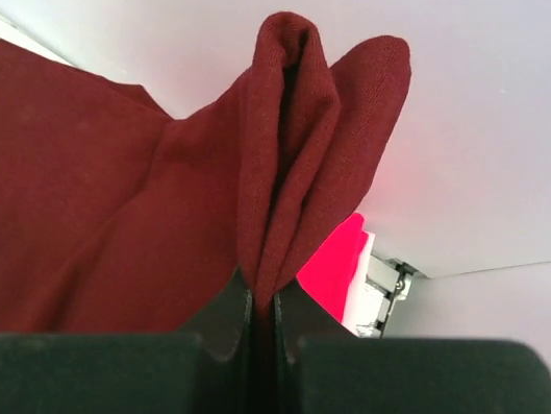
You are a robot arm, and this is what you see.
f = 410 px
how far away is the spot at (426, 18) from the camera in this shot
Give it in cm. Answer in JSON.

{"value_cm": 16.2}

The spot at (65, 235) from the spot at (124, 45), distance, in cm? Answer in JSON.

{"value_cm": 13.1}

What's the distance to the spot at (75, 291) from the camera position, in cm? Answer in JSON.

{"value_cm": 18.3}

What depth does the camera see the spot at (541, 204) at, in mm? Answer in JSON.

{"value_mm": 231}

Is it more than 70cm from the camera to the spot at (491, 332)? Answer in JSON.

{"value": false}

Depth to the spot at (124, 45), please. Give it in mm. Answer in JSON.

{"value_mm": 256}

